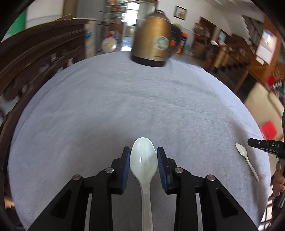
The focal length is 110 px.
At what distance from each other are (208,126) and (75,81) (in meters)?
0.367

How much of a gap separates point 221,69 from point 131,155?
3485mm

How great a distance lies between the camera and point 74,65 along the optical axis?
313mm

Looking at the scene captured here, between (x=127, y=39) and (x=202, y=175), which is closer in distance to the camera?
(x=202, y=175)

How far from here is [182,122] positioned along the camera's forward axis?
215 millimetres

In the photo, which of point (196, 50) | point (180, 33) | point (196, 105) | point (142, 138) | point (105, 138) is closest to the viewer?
point (142, 138)

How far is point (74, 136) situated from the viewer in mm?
156

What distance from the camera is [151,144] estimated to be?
0.439ft

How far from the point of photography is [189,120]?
0.224m

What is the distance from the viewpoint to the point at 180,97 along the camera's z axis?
0.893 feet

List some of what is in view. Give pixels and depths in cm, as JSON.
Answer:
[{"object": "white spoon", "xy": [143, 160], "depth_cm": 12.2}, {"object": "table", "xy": [124, 106], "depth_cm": 21.6}, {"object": "brass kettle", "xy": [153, 42], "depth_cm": 30.0}]

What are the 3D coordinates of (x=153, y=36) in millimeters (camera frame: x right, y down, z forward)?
(37, -289, 287)

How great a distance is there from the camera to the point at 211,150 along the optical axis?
183 mm

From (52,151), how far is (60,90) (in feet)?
0.568

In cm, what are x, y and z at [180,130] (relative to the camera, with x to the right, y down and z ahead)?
(7.4, 1.6, 20.2)

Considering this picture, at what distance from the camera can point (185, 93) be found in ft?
0.951

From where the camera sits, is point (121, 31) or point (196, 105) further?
point (121, 31)

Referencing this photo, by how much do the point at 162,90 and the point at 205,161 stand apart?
0.660ft
